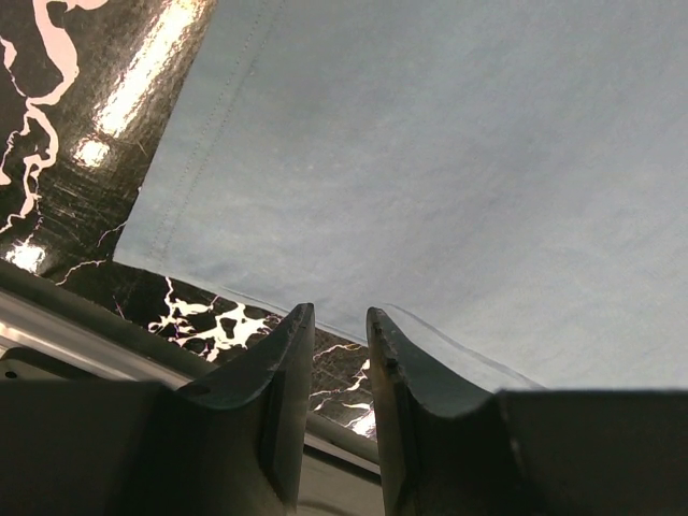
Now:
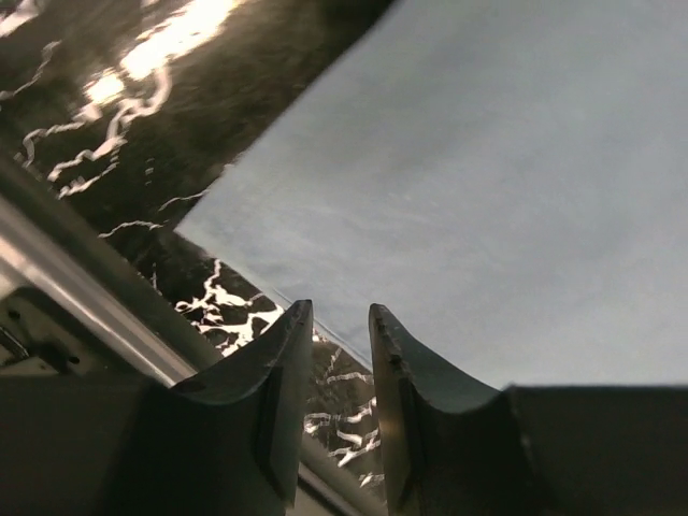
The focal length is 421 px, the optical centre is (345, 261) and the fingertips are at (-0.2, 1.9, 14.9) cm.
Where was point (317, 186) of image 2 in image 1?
[224, 182]
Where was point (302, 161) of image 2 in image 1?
[201, 164]
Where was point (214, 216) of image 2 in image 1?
[141, 238]
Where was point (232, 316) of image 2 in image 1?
[201, 323]
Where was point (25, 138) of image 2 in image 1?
out of view
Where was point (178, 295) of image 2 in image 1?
[146, 317]
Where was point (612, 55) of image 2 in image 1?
out of view
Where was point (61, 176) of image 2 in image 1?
[2, 243]
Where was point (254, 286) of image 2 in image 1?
[207, 291]
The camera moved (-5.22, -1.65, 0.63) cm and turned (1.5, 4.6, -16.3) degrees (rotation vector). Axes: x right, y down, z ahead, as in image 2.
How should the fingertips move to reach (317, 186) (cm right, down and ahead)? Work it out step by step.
Match in image 1: (224, 182)
Lens distortion: small
Without the rotation = (224, 182) rotated by (-1.5, -4.6, 16.3) degrees = (214, 155)
Parallax in x = 214 - 317 = -103 px
Pixels from centre = 214 - 345 = -131 px
Depth = (focal length * move right - pixels from centre * move ahead) / parallax = (421 * (-5.22) - (-131) * 0.63) / (-103) = (-2197.62 - (-82.53)) / (-103) = -2115.09 / (-103) = 20.5 cm
Right of the camera = (x - centre x) * depth / focal length = (317 - 345) * 20.5 / 421 = -1.4 cm
Down from the camera = (y - centre y) * depth / focal length = (186 - 261) * 20.5 / 421 = -3.7 cm
Offset = (right, down, depth) - fingertips = (-1.4, -3.7, 20.5) - (-0.2, 1.9, 14.9) = (-1.2, -5.6, 5.6) cm
Is that point where the fingertips would close? no
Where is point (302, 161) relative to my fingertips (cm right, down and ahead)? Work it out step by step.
Match in image 1: (201, 164)
Lens distortion: small
Without the rotation = (201, 164) rotated by (-1.5, -4.6, 16.3) degrees = (196, 131)
Parallax in x = 196 - 302 = -106 px
Pixels from centre = 196 - 345 = -149 px
Depth = (focal length * move right - pixels from centre * move ahead) / parallax = (421 * (-5.22) - (-149) * 0.63) / (-106) = (-2197.62 - (-93.87)) / (-106) = -2103.75 / (-106) = 19.8 cm
Right of the camera = (x - centre x) * depth / focal length = (302 - 345) * 19.8 / 421 = -2.0 cm
Down from the camera = (y - centre y) * depth / focal length = (161 - 261) * 19.8 / 421 = -4.7 cm
Offset = (right, down, depth) - fingertips = (-2.0, -4.7, 19.8) - (-0.2, 1.9, 14.9) = (-1.8, -6.6, 4.9) cm
Is that point where the fingertips would close? no
